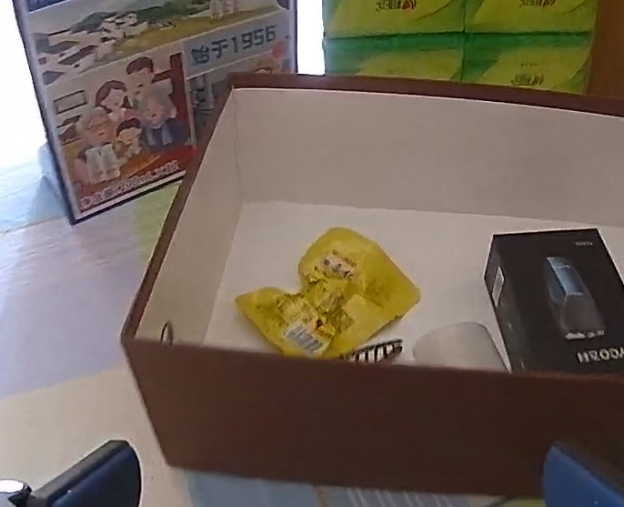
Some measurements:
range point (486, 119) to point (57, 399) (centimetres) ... 35
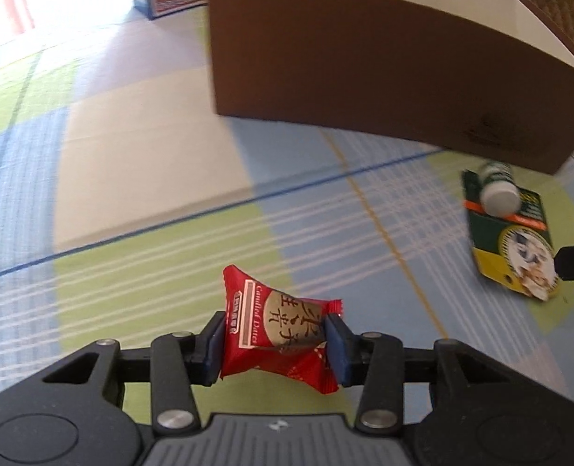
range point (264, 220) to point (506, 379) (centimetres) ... 18
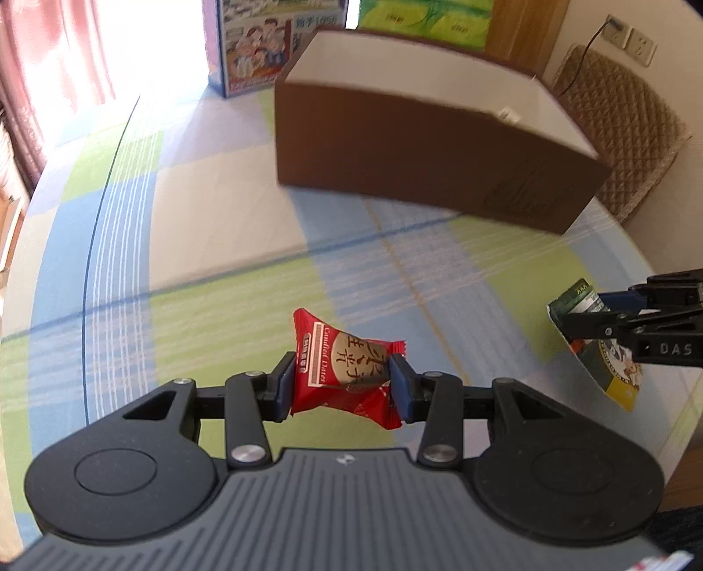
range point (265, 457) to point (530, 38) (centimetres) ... 107
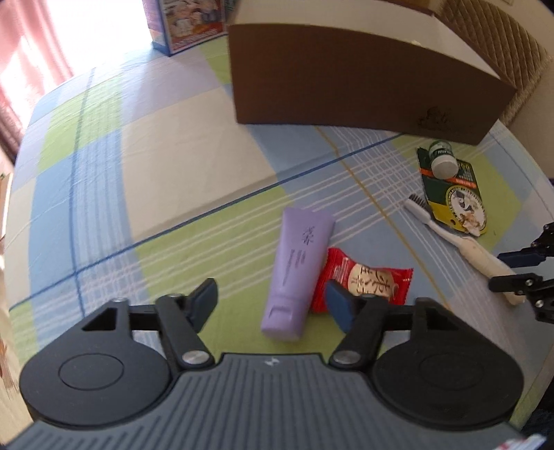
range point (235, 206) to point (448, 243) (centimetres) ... 21
